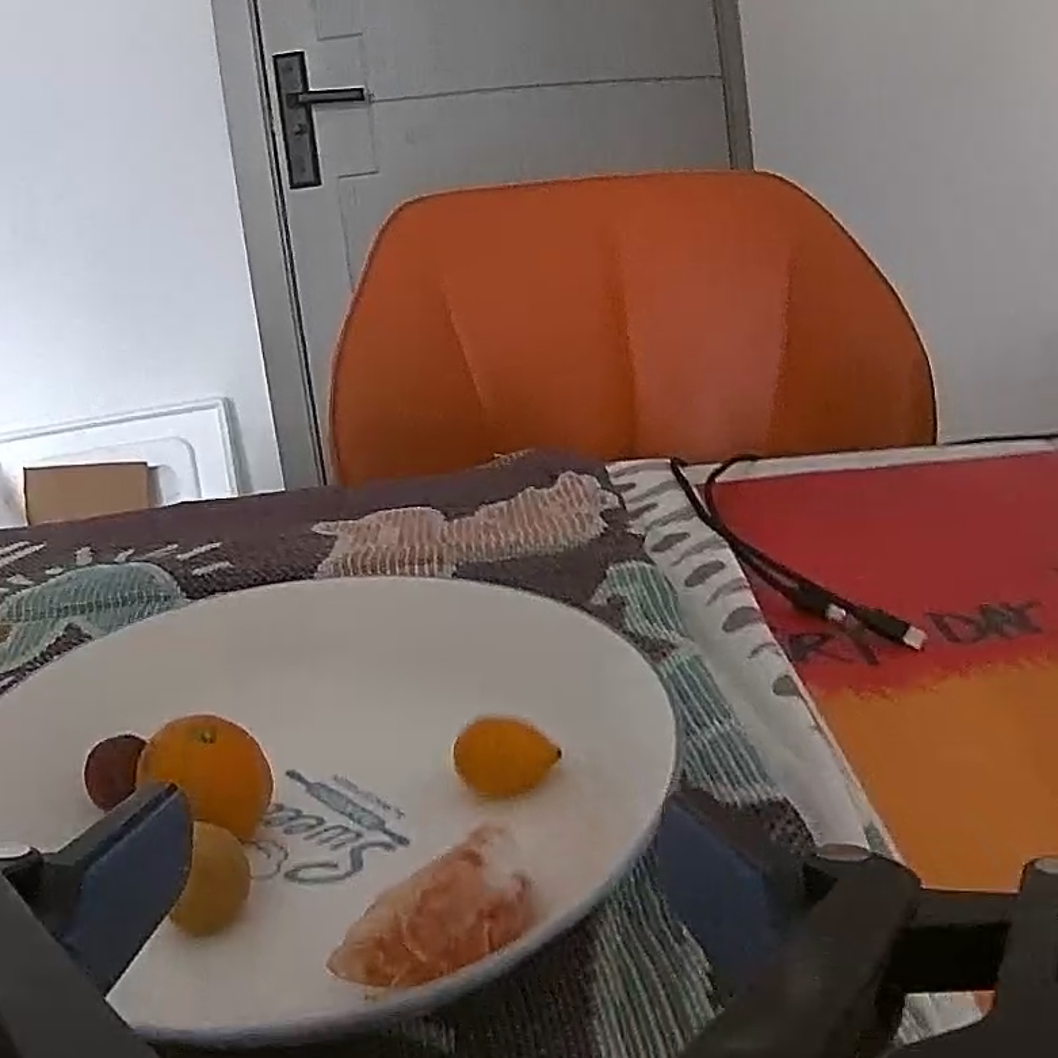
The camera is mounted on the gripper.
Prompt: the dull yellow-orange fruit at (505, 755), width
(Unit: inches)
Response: I'd say 0.9 in.

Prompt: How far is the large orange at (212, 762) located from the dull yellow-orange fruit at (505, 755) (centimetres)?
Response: Estimated: 7.8 cm.

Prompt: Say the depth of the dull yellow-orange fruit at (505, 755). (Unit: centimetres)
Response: That's 26.6 cm.

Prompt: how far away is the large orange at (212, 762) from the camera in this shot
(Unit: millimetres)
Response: Somewhere near 262 mm.

